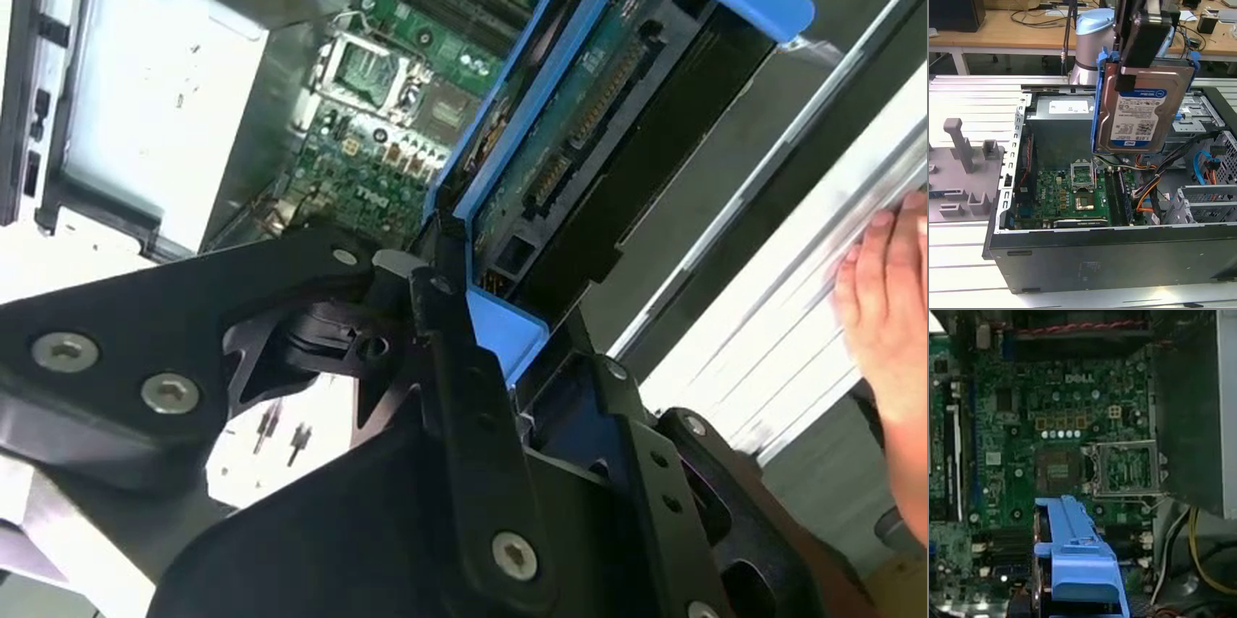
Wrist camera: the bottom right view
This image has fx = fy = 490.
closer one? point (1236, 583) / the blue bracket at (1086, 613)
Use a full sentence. Of point (1236, 583) and the blue bracket at (1086, 613), nearest the camera position is the blue bracket at (1086, 613).
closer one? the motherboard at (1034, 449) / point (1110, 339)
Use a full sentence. Of the motherboard at (1034, 449) and point (1110, 339), nearest the camera position is point (1110, 339).
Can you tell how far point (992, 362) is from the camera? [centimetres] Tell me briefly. Point (992, 362) appears at a camera distance of 43.6 cm.
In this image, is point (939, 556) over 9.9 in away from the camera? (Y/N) Y
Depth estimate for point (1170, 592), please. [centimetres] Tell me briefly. The camera is separated from point (1170, 592) by 47.2 cm.
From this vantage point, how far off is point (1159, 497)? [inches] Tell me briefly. Along the camera's viewing axis, point (1159, 497) is 18.5 in out.
